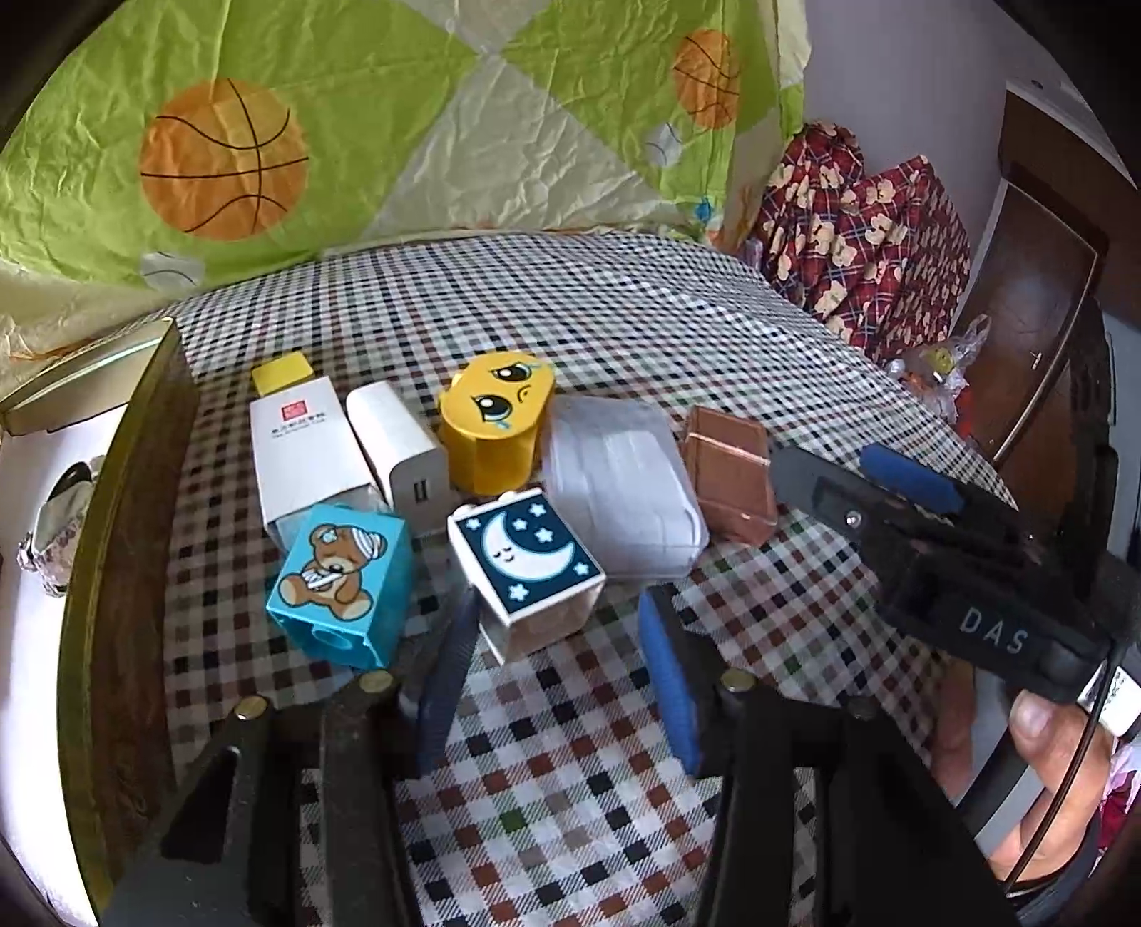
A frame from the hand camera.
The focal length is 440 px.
If rows were numbered upward starting from the bottom edge, which of the yellow cap at 291,368 or the blue bear block at 342,590 would be in a lower-numbered row?

The blue bear block

If objects were handed over in order from the top of the image to the bottom, which of the yellow crying-face block at 493,407 or the blue bear block at 342,590 would be handed over first?

The yellow crying-face block

Would the blue bear block at 342,590 be on the right or left hand side of a person facing the camera head-on?

Right

